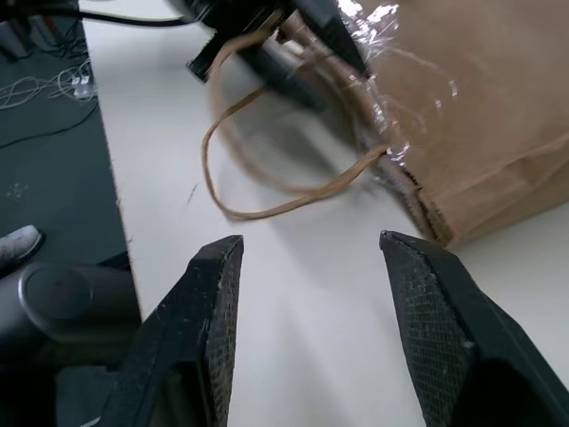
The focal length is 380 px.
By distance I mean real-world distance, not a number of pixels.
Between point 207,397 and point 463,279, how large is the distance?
5.0 cm

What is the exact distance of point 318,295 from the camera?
0.181 metres

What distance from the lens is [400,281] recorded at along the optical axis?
0.091m

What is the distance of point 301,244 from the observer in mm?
197

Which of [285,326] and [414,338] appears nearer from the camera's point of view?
[414,338]

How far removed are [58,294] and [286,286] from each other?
0.800ft

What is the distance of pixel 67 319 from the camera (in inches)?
12.47

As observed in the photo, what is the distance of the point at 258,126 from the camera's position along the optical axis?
248mm

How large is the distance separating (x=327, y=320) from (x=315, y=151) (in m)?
0.104

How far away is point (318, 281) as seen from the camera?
18.5 cm

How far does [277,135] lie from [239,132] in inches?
1.02

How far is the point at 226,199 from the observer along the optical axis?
0.725 ft

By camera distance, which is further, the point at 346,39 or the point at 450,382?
the point at 346,39

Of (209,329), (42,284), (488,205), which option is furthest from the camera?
(42,284)

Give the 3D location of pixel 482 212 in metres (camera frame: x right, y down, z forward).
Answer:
(0.088, 0.000, 0.169)

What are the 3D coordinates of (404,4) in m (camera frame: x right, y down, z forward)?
(0.070, -0.122, 0.219)

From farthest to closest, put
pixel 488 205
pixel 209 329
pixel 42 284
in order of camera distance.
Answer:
1. pixel 42 284
2. pixel 488 205
3. pixel 209 329

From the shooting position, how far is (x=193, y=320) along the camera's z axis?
0.205ft

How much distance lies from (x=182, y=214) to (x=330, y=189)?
8.7cm

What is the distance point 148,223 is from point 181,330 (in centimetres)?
17.0

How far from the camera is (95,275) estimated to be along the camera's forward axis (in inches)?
14.24

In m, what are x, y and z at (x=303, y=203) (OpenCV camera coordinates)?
(0.011, -0.006, 0.212)

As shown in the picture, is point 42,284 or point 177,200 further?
point 42,284
